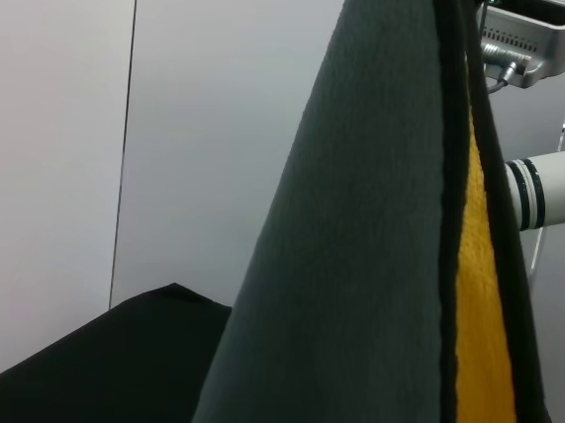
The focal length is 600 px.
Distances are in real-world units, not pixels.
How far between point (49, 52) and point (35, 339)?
0.333 m

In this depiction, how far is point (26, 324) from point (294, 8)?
53.0cm

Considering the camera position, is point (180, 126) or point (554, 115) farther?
point (554, 115)

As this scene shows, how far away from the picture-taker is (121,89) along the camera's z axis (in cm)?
84.4

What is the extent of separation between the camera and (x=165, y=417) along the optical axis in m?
0.606

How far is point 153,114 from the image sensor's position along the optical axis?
0.869 metres

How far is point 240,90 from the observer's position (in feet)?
2.812

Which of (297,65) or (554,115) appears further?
(554,115)

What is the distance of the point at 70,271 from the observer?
2.582ft

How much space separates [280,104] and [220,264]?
0.839 ft

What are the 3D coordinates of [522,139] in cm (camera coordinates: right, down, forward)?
(55.4, -16.5, 139.4)

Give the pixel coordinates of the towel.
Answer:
(373, 270)

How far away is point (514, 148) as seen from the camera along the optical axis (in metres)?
1.416

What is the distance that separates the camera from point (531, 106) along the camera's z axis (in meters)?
1.380

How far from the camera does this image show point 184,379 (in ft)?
2.252

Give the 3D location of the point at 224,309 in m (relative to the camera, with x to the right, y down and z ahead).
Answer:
(-0.087, 0.148, 0.905)

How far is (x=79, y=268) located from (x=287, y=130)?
34.1cm
